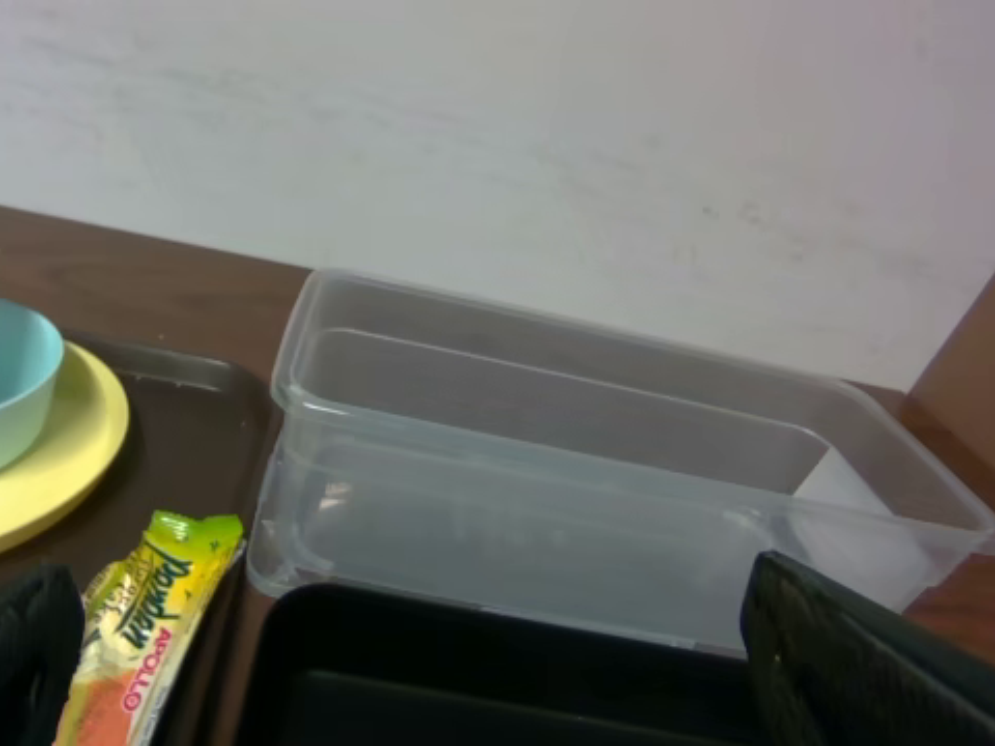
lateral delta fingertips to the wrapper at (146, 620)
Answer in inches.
3.6 in to the left
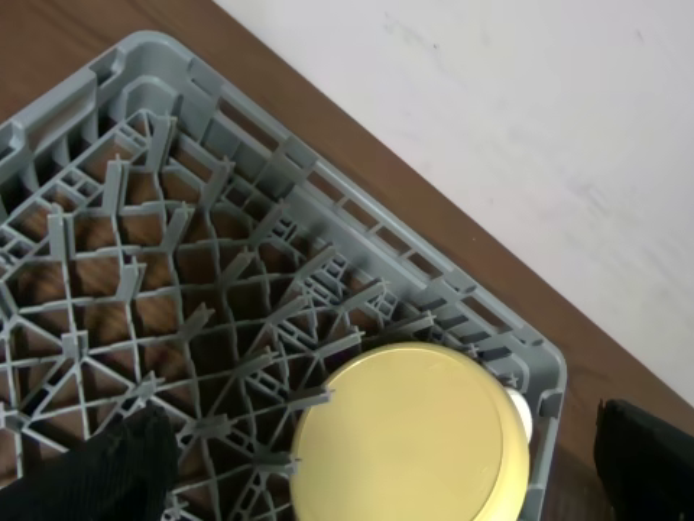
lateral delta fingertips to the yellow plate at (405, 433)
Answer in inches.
0.8 in to the right
